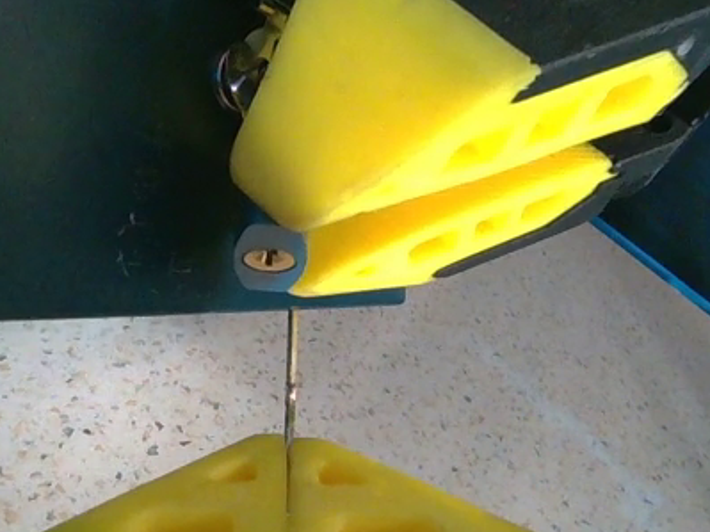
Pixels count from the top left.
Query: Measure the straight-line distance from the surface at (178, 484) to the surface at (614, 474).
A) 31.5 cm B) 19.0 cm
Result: A)
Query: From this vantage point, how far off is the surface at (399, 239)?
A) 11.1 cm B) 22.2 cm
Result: A)
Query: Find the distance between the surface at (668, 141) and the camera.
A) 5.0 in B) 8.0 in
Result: A)
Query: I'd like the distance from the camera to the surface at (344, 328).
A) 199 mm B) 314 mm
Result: B)
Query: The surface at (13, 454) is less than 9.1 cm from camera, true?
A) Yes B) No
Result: B)
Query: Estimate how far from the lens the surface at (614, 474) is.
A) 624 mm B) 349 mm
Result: B)
